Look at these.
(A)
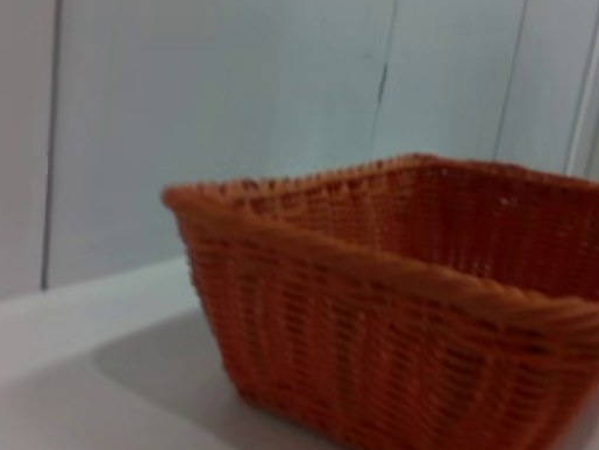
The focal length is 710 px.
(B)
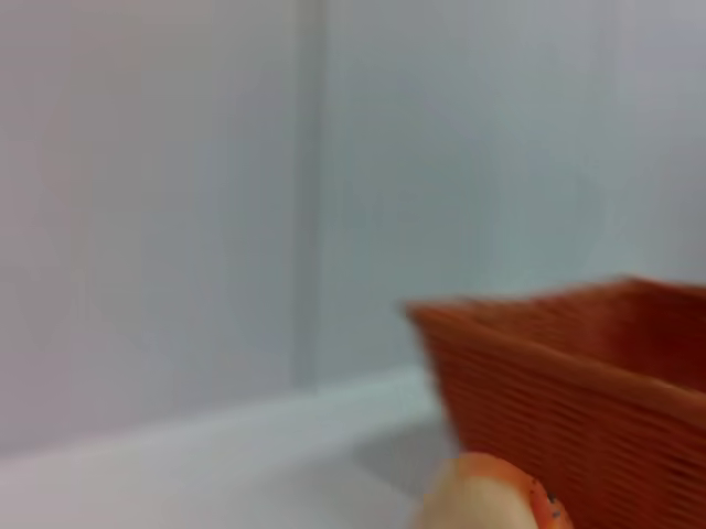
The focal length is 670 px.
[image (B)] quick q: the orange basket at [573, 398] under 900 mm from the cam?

yep

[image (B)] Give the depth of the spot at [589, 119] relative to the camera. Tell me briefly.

Around 732 mm.

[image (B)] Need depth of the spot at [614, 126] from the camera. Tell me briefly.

Its depth is about 764 mm.

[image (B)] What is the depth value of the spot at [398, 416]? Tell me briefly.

The camera is 558 mm from the spot at [398, 416].

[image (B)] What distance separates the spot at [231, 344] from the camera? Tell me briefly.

530 mm or so.

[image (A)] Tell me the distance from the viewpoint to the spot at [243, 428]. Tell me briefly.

It's roughly 393 mm from the lens.

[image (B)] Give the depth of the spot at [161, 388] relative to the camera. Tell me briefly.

The camera is 500 mm from the spot at [161, 388].

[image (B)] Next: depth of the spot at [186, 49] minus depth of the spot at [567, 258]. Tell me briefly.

Something like -308 mm.

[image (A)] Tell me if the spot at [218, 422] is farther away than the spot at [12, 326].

nope

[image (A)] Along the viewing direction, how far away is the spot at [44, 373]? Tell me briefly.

Its depth is about 424 mm.

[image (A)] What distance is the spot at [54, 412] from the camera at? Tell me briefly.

Around 387 mm.

